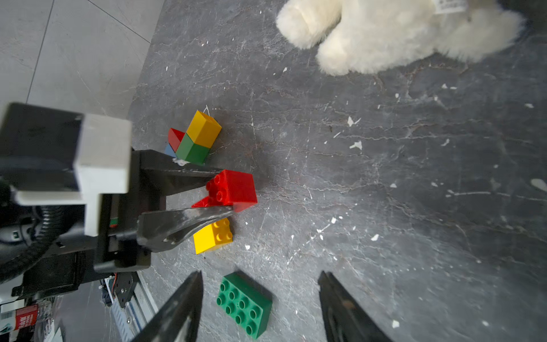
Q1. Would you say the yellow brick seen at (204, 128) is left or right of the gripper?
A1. Left

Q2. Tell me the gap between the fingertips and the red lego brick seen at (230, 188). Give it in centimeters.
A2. 10.4 cm

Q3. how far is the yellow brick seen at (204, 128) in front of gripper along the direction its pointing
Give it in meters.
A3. 0.215 m

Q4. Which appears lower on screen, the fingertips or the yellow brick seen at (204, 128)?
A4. The fingertips

